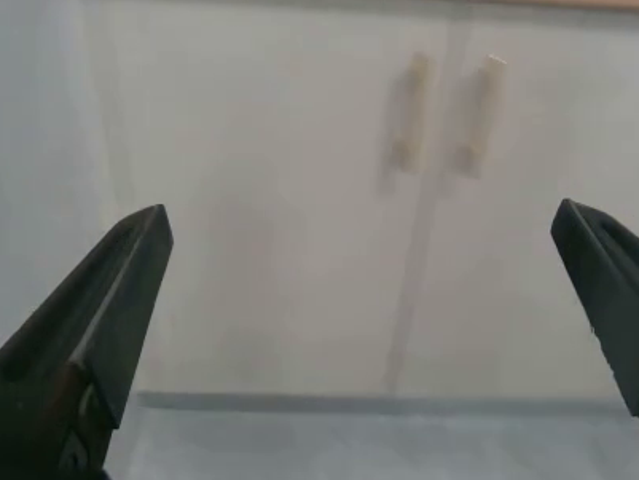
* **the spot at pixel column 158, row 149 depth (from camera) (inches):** 24.7
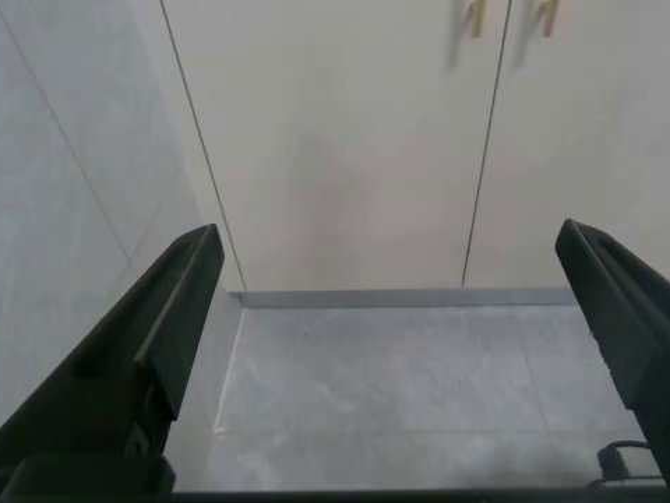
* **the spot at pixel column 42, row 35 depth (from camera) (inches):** 15.1
